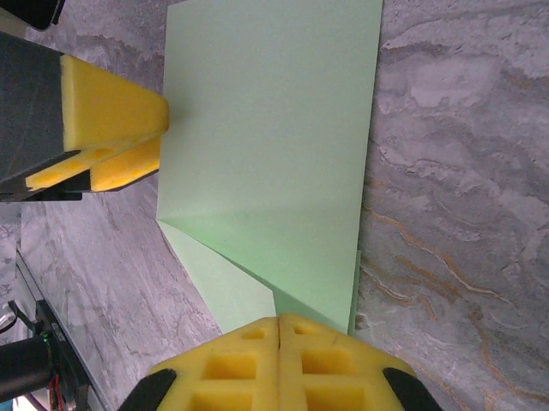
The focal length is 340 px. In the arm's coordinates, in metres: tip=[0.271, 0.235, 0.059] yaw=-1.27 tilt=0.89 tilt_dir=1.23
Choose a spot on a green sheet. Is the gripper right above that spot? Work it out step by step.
Green sheet: pixel (269, 79)
Where the gripper would land: (362, 302)
Error right in the image ≈ -0.035 m
Error up in the image ≈ 0.093 m
Image right, in the arm's axes = (cos(yaw), sin(yaw)) = (cos(-1.27), sin(-1.27)) = (0.296, -0.955)
Image up, in the arm's axes = (-sin(yaw), cos(yaw)) = (0.955, 0.296)
Move = error right · image right + error up · image up = -0.035 · (0.296, -0.955) + 0.093 · (0.955, 0.296) = (0.078, 0.061) m
New position = tip + move = (0.271, 0.235) + (0.078, 0.061) = (0.349, 0.296) m
Distance to move = √(0.078² + 0.061²) = 0.099 m
Lined up (within 0.02 m)? 0.099 ≥ 0.02, so no
